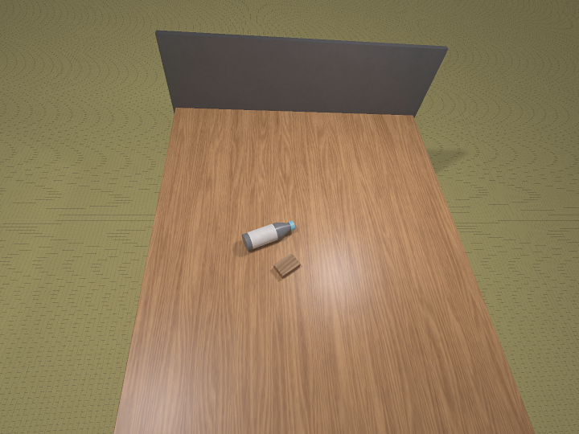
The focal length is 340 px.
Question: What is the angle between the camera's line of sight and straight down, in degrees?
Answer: Roughly 34°.

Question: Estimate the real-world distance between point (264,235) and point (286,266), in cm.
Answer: Roughly 11.4 cm.

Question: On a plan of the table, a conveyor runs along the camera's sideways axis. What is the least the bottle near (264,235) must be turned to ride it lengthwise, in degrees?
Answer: Roughly 25°.

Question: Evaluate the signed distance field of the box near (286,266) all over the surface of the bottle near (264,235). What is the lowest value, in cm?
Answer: Roughly 5.8 cm.

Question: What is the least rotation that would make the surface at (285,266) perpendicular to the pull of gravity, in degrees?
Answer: Roughly 1°.

